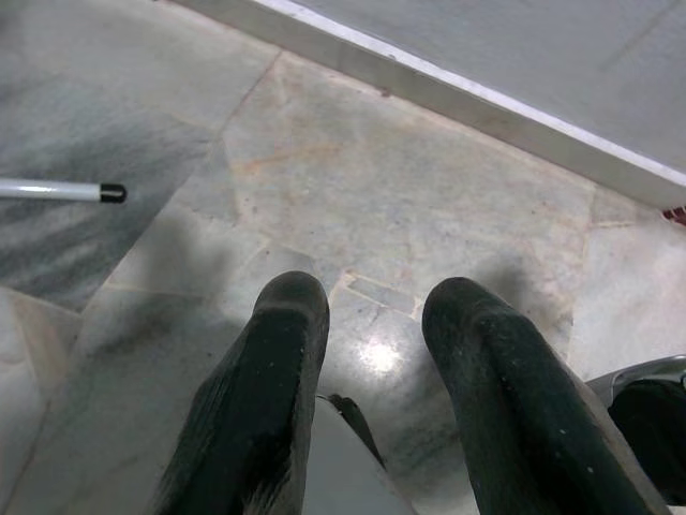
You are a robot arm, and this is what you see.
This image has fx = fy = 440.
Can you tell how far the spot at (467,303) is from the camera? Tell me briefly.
Approximately 8.3 centimetres.
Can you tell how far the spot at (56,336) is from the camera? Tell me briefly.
Approximately 59.9 centimetres.
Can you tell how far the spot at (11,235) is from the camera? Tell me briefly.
Approximately 60.6 centimetres.
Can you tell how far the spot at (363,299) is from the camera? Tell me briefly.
Approximately 64.8 centimetres.
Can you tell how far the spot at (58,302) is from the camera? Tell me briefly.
Approximately 60.4 centimetres.
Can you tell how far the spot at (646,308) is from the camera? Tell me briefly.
Approximately 69.8 centimetres.
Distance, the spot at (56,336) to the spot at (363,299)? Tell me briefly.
Best guess: 43.3 centimetres.
